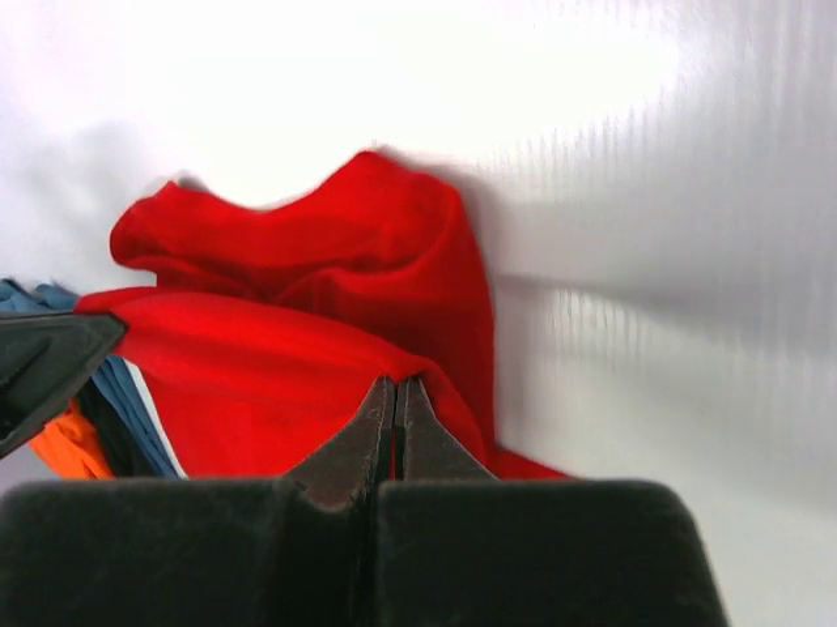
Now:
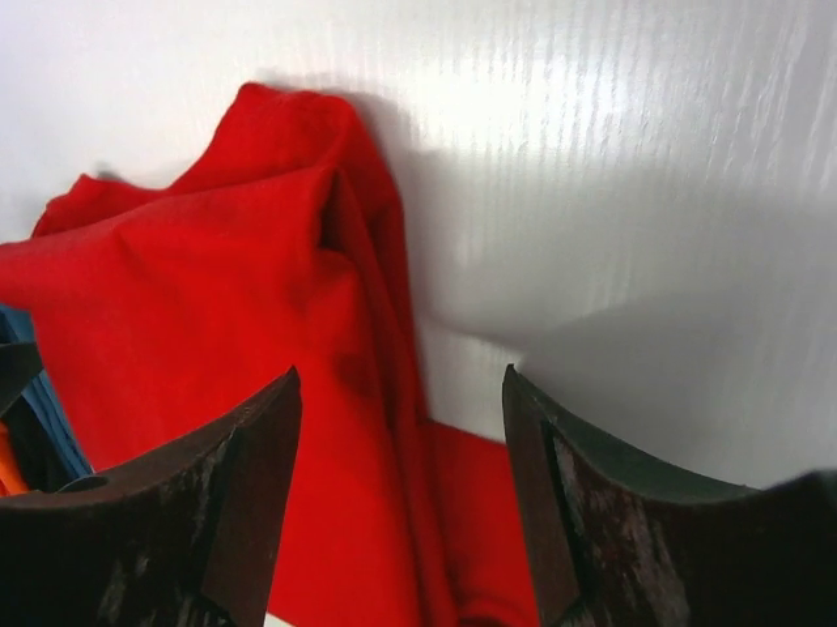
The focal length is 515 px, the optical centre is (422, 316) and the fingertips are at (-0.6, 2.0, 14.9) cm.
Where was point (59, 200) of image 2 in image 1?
[146, 203]
